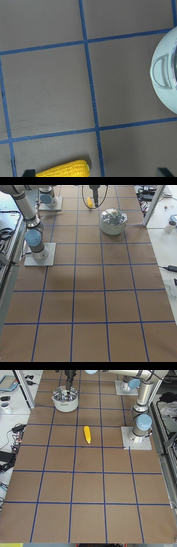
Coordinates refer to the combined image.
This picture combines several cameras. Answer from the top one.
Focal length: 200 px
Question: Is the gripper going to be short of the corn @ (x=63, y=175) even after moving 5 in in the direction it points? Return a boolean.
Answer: true

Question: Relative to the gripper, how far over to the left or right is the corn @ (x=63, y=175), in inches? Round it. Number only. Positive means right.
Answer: -2

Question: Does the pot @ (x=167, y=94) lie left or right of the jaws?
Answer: right

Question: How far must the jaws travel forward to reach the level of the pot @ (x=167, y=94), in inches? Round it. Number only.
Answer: 11

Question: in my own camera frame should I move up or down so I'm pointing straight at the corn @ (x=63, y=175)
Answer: down

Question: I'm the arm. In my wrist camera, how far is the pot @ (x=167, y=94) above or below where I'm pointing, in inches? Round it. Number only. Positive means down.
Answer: -2

